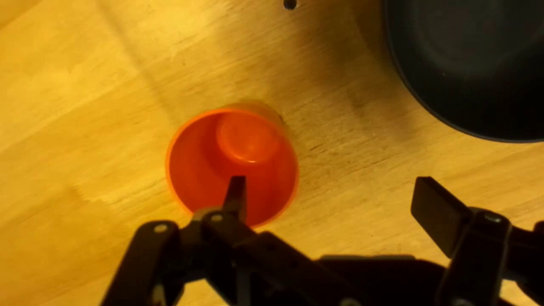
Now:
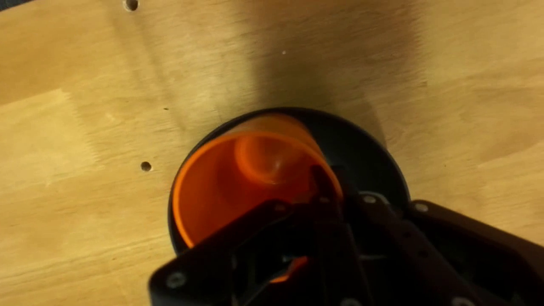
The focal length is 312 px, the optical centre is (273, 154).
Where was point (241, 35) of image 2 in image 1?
out of view
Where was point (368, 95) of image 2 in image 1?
out of view
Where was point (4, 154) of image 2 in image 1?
[118, 25]
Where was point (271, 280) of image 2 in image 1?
on the gripper
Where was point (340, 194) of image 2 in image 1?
on the gripper
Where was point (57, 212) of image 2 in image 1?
[186, 93]
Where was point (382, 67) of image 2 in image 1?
out of view
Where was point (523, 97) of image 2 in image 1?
out of view
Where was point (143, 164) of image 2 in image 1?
out of view
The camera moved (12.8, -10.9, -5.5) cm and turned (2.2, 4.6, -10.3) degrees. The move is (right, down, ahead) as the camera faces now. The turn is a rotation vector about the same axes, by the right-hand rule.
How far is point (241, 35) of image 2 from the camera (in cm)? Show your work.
In image 1: out of view, so can't triangulate
Depth ≈ 24.4 cm
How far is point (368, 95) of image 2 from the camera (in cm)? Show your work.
In image 1: out of view, so can't triangulate
Depth ≈ 25.3 cm
